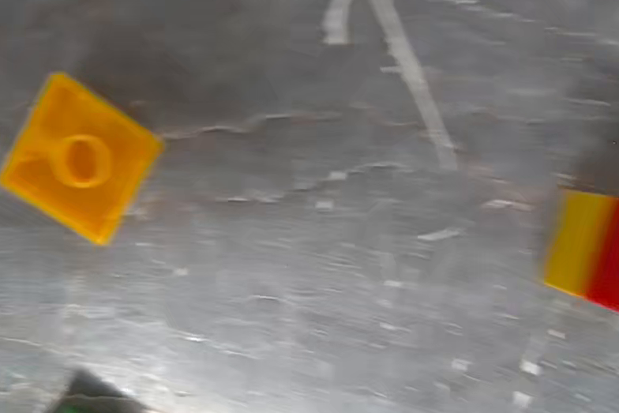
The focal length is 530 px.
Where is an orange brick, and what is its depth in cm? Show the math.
Pixel: (78, 157)
Edges: (46, 214), (111, 105)
Size in the image = sqrt((111 - 46)^2 + (214 - 105)^2) = 127 px
Actual size ≈ 3.2 cm
Depth = focal length * actual size / size in the image = 530 * 3.2 / 127 = 13.4 cm
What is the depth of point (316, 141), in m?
0.172
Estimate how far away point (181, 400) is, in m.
0.184
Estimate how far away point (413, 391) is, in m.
0.196
